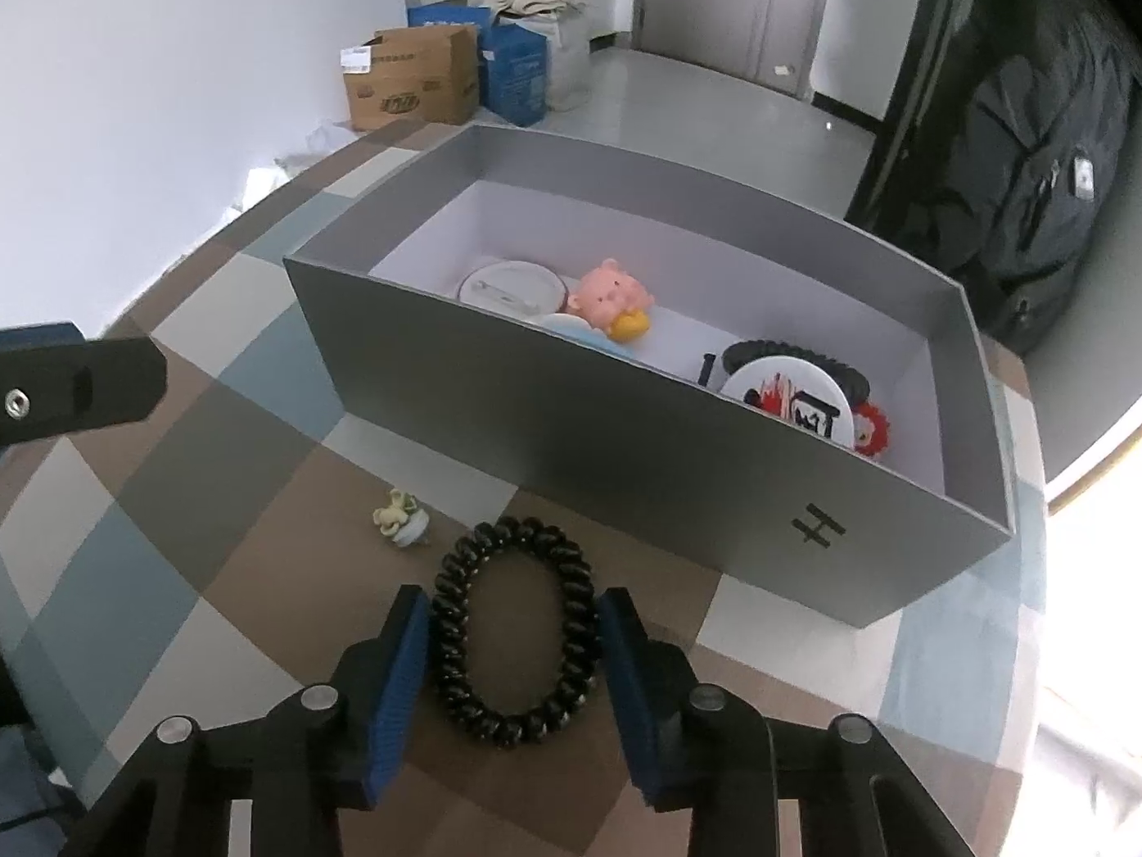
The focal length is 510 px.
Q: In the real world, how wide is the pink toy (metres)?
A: 0.028 meters.
